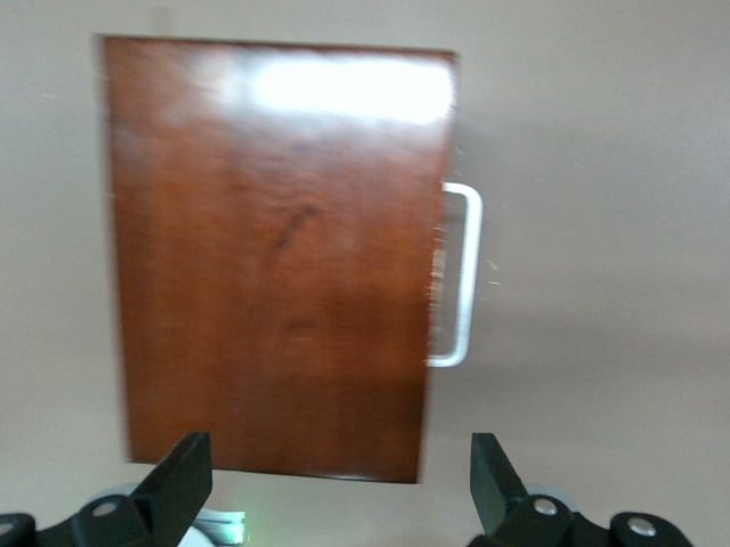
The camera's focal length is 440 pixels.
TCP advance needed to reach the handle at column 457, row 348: 28 cm.
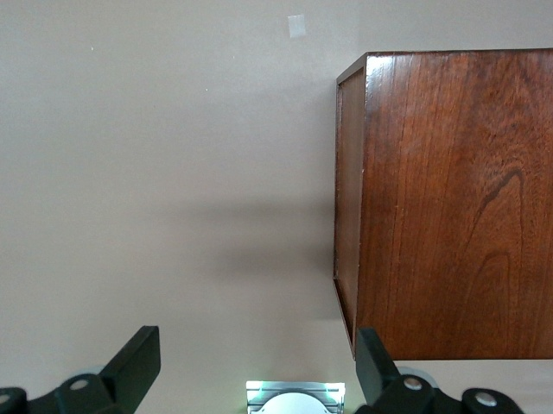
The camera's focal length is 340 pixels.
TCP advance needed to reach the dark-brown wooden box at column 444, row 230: 20 cm.
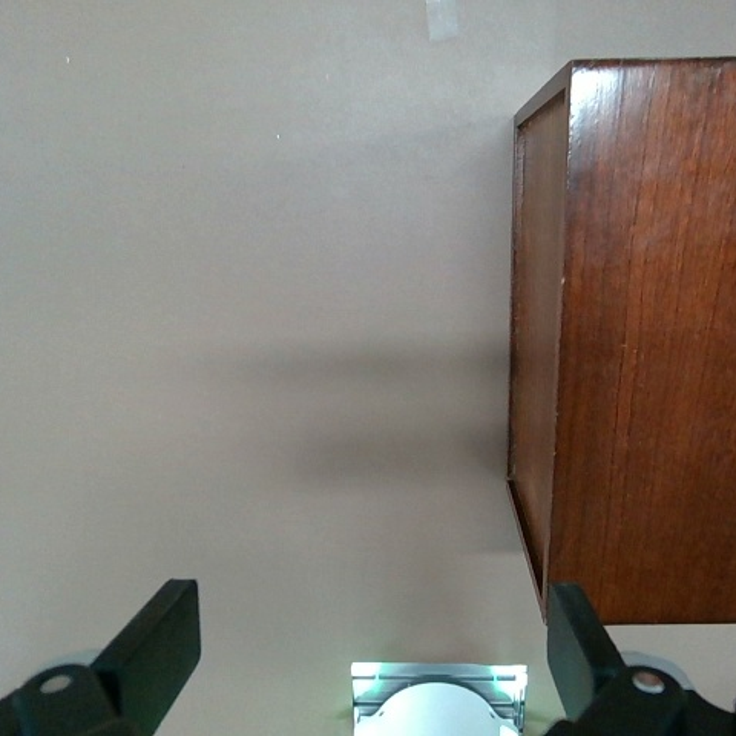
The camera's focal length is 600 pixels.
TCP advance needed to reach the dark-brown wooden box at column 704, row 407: 19 cm.
